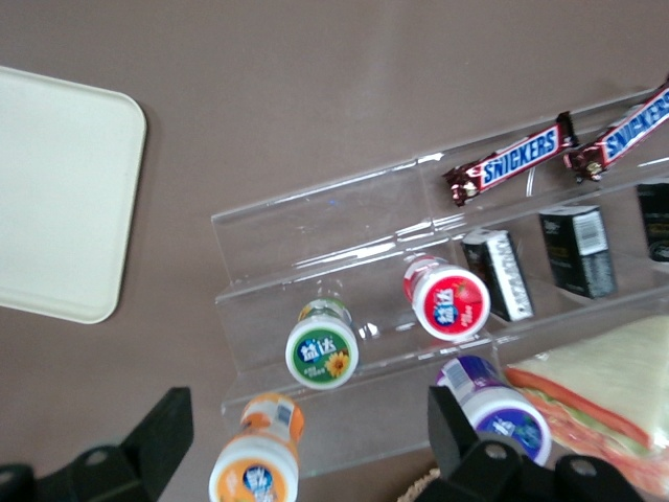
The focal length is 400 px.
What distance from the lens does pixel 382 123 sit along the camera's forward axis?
1.475ft

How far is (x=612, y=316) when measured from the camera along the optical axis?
1.085ft

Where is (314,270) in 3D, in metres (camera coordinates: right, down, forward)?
(-0.029, 0.022, 0.465)

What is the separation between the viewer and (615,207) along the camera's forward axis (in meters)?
0.427

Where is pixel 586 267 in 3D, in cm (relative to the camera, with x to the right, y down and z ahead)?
(20.0, 1.3, 32.3)

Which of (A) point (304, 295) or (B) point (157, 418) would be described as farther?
(A) point (304, 295)

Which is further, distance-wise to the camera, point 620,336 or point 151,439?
point 620,336

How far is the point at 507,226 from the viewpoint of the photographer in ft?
1.449

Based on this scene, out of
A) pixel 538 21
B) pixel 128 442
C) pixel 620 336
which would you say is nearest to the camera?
pixel 128 442

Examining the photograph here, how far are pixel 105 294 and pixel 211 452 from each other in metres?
0.230

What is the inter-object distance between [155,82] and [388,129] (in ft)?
0.874

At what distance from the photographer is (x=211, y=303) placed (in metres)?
0.472

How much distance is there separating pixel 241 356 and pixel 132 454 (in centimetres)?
38.4

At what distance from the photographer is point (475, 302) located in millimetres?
300

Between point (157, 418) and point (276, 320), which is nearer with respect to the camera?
point (157, 418)

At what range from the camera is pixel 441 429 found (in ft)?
0.384

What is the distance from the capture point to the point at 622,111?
44.1 centimetres

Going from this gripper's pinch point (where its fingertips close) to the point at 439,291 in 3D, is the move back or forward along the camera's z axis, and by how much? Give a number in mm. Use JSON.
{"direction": "forward", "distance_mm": 144}

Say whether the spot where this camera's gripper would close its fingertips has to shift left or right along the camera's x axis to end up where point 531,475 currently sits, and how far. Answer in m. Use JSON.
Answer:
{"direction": "right", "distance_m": 0.055}

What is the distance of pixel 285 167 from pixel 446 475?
391 millimetres

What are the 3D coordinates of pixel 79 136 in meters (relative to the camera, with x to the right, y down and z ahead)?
(-0.294, -0.131, 0.452)

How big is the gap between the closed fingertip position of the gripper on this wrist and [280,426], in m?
0.151

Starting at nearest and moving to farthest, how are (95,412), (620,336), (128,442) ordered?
1. (128,442)
2. (620,336)
3. (95,412)

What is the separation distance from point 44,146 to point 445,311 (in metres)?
0.472

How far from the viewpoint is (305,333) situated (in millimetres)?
303

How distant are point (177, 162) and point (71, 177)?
0.123 meters

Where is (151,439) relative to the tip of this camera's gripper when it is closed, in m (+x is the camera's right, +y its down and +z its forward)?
(-0.041, -0.002, -0.047)
